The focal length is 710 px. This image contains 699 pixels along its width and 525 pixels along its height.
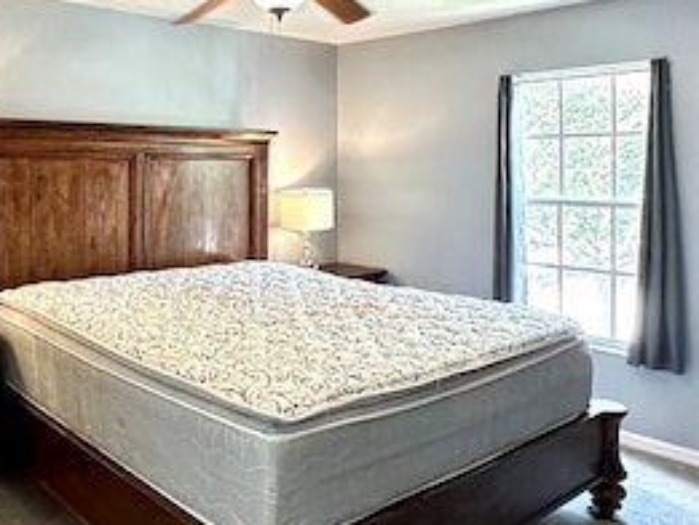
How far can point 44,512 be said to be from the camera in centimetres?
298

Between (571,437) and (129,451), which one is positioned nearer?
(129,451)

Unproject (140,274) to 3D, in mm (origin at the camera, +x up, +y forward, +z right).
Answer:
(-69, 3883, -1195)

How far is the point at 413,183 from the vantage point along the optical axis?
17.2 feet

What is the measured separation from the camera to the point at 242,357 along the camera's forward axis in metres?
2.45

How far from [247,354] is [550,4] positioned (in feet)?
9.94

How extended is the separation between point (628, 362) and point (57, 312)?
309 cm

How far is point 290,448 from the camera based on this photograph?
78.0 inches

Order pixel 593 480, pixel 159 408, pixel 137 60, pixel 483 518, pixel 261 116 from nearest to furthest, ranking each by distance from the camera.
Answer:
pixel 159 408, pixel 483 518, pixel 593 480, pixel 137 60, pixel 261 116

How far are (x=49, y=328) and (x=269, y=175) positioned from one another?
7.90ft

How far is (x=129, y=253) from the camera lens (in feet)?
13.4

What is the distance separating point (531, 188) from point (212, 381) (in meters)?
3.18

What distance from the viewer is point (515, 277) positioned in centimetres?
485

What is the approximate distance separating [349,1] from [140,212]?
6.24ft

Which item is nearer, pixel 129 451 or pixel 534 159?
pixel 129 451

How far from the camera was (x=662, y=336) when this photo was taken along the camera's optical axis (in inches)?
168

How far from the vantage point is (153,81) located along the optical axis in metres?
4.22

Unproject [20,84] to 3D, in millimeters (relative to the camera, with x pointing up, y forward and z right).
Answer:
(974, 3514, -1812)

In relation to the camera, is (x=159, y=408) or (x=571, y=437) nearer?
(x=159, y=408)

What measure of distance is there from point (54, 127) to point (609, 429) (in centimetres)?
297

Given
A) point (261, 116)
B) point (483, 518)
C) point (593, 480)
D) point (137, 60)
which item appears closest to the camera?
point (483, 518)

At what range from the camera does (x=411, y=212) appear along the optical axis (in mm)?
5270

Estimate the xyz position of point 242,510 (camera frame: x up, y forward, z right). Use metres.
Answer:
(-0.66, 2.00, -0.31)
